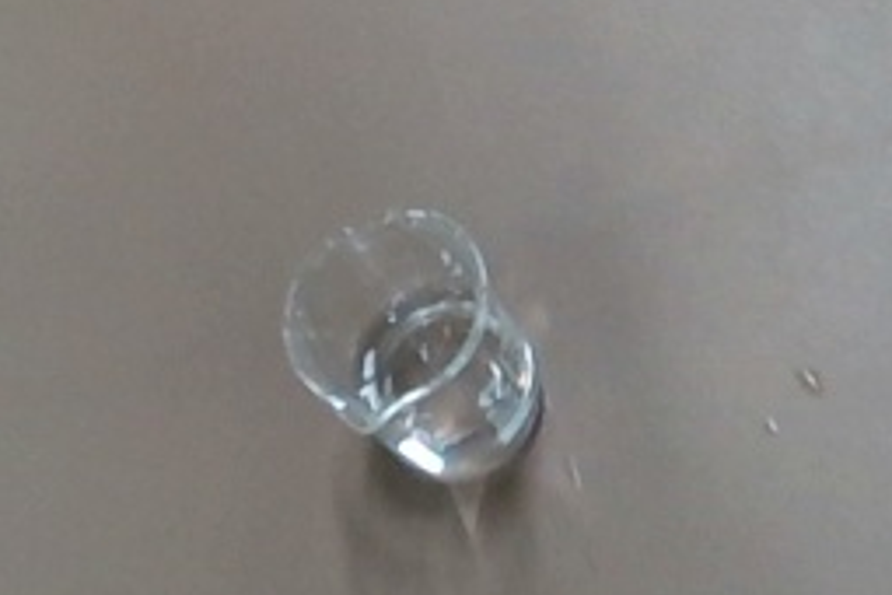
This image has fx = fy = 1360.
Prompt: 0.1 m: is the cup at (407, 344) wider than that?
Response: no

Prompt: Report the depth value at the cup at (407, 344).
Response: 0.351 m

